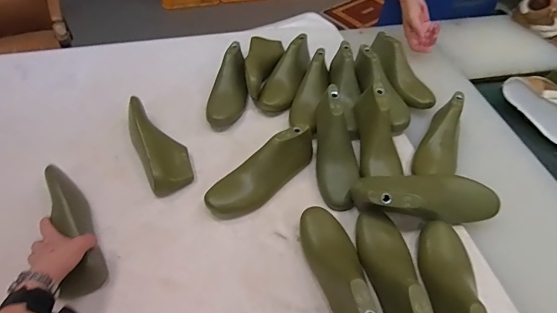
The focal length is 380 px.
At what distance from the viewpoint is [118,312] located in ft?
1.752

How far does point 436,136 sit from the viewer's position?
0.740m

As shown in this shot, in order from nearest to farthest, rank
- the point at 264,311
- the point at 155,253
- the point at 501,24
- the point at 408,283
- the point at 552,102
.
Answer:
the point at 408,283
the point at 264,311
the point at 155,253
the point at 552,102
the point at 501,24

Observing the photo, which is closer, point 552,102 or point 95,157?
point 95,157

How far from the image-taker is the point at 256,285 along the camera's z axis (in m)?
0.572

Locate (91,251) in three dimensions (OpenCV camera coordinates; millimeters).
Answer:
(-282, 143, 547)

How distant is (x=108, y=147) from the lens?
2.371 feet

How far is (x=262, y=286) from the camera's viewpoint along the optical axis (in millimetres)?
573

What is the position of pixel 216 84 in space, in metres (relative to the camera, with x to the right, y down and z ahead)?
(-0.139, -0.158, 0.832)

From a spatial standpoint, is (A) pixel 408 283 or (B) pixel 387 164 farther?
(B) pixel 387 164

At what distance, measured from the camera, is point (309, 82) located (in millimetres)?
833

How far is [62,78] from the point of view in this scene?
2.900 ft

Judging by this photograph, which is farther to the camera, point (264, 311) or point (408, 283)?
point (264, 311)

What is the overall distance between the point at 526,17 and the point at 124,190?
1.156 m

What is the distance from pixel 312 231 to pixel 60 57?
0.812 meters

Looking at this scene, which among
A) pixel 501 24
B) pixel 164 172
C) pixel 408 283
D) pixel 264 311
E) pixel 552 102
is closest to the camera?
pixel 408 283

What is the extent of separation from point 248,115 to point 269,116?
4.6cm

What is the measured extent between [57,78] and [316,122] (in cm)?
62.2

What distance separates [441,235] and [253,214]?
310 millimetres

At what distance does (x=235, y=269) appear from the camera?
0.585 meters

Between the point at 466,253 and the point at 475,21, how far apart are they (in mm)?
819

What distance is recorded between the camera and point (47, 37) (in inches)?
57.97

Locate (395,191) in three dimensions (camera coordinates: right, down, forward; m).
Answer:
(0.183, 0.057, 0.597)
